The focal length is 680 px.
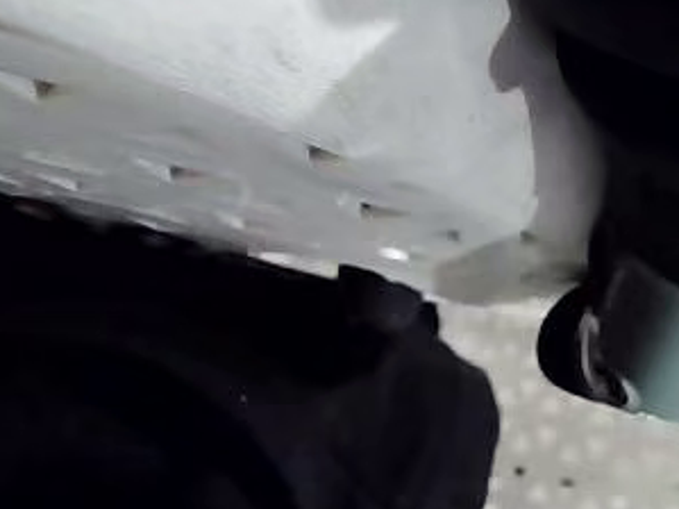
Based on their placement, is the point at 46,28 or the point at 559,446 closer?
the point at 46,28

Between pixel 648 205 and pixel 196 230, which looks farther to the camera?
pixel 196 230

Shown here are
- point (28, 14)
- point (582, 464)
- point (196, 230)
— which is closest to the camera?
point (28, 14)

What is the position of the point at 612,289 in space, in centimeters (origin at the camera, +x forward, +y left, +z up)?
(9.2, -3.7, -0.5)

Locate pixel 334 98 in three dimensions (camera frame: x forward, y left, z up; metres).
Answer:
(0.068, 0.001, 0.016)

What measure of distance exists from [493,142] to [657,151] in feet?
0.060

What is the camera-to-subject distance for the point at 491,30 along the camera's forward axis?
70 millimetres

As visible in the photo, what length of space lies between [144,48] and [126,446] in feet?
0.311

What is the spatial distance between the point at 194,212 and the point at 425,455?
8.9 cm

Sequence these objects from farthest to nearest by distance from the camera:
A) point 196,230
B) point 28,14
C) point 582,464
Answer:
1. point 582,464
2. point 196,230
3. point 28,14

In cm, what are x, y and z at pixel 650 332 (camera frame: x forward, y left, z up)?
(9.0, -4.2, -1.0)

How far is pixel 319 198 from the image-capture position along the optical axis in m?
0.093

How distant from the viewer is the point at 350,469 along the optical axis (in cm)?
15.3

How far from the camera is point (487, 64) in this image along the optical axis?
2.79 inches

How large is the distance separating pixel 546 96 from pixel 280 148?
1.24 inches

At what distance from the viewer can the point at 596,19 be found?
6.1cm

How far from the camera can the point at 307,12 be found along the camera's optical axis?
0.200 feet

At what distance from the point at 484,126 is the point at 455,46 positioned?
0.011 m

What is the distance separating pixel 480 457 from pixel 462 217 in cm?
12.1

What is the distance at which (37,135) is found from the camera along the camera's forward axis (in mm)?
95

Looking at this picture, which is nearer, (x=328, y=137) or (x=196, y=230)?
(x=328, y=137)

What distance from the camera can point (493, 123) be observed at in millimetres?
76

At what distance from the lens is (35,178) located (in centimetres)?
12.1
